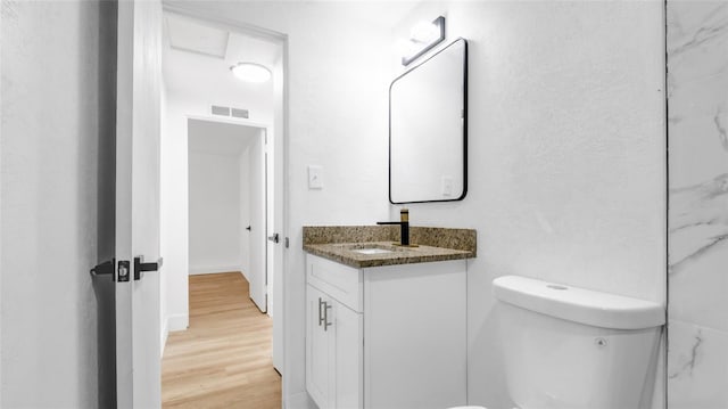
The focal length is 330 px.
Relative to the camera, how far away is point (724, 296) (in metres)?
0.72

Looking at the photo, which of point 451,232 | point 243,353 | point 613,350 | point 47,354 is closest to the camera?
point 47,354

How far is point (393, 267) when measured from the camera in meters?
1.27

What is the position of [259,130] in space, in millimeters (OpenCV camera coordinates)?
(-1113, -791, 3498)

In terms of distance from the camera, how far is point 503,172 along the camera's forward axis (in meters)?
1.31

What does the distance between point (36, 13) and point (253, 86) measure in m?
2.40

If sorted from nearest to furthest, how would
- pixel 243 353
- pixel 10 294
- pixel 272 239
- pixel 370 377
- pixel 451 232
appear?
pixel 10 294 → pixel 370 377 → pixel 451 232 → pixel 272 239 → pixel 243 353

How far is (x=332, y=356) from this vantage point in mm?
1428

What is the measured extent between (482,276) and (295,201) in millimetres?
999

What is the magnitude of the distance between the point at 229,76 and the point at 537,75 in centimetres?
237

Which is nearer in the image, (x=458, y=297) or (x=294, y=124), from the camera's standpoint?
(x=458, y=297)

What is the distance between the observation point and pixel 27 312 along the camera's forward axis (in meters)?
0.53

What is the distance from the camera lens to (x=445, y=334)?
1.37m

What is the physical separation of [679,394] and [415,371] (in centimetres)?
78

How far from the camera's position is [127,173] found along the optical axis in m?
0.83

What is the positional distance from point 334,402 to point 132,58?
142 cm

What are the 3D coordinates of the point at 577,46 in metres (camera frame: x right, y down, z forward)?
(0.68, -0.51, 1.04)

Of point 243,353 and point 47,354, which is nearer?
point 47,354

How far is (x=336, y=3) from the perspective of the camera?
185cm

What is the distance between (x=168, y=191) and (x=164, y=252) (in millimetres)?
518

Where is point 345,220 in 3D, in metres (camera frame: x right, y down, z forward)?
(-0.11, 0.09, 1.89)

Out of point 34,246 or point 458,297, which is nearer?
point 34,246

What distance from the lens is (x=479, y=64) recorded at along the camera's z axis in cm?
143
